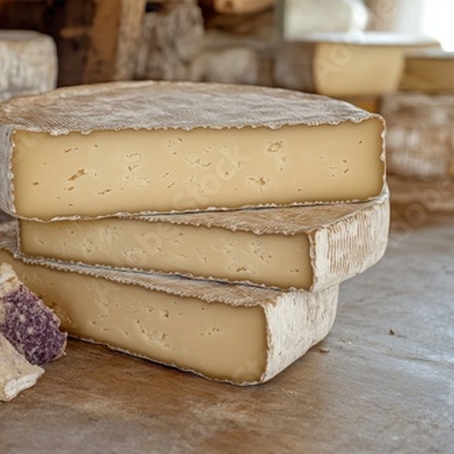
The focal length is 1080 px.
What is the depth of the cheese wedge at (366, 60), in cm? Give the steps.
Edge pixels: (278, 47), (439, 47)
Physical size ≈ 21.3 cm
Size in the image = 439 - 278 = 161 px
Depth = focal length × physical size / size in the image = 1080 × 21.3 / 161 = 142.9 cm
